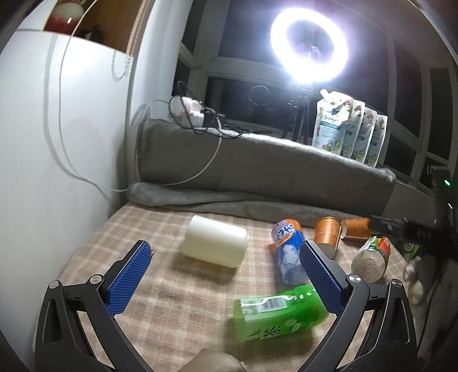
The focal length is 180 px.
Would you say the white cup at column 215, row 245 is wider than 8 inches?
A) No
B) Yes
A
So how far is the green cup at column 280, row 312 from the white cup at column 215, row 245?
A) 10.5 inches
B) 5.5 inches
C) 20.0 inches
B
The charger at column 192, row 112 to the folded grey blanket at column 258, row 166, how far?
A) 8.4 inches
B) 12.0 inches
A
